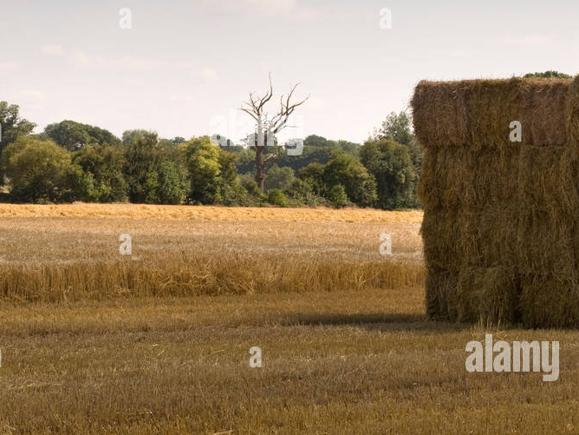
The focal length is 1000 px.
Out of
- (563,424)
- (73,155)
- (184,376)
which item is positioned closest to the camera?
(563,424)

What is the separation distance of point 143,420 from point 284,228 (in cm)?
3533

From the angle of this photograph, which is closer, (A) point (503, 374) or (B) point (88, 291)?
(A) point (503, 374)

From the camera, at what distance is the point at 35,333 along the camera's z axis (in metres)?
15.8

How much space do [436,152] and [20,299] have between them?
8.93 metres

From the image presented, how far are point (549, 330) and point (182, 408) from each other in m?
9.66

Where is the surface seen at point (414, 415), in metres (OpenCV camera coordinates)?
(1.21, 1.91, 9.83)

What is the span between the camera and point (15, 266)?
21.3 metres

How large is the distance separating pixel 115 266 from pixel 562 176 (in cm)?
973

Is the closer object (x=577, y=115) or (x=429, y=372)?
(x=429, y=372)

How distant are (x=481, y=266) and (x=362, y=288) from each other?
6.04 meters

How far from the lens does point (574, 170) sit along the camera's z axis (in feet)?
59.2

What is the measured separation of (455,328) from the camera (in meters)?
17.3

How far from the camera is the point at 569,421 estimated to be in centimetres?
961

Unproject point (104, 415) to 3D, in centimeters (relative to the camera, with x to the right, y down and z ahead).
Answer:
(-176, 187, 956)

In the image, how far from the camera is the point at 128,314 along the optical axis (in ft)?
60.7

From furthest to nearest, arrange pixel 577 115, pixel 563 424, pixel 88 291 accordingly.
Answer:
pixel 88 291
pixel 577 115
pixel 563 424

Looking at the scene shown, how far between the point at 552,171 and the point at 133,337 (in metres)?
8.04

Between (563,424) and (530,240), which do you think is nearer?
(563,424)

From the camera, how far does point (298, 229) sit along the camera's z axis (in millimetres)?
44354

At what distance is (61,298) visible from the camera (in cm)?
2084

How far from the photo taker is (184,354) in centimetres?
1382

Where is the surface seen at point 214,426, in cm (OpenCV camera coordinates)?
(-69, 192, 933)
